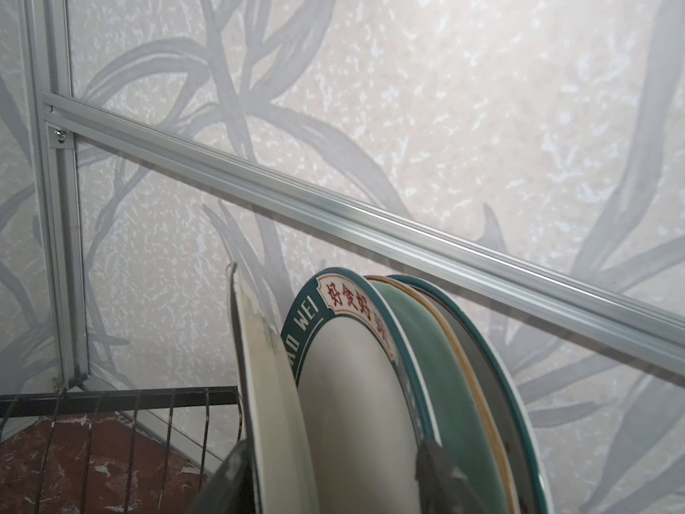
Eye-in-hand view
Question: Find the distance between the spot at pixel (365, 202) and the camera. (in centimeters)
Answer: 30.9 centimeters

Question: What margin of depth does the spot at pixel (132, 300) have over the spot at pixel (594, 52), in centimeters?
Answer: 23.0 centimeters

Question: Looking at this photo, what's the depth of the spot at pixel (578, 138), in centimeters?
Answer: 24.4 centimeters

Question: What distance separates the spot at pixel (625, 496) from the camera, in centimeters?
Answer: 29.3 centimeters

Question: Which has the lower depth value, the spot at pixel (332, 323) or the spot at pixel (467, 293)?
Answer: the spot at pixel (332, 323)

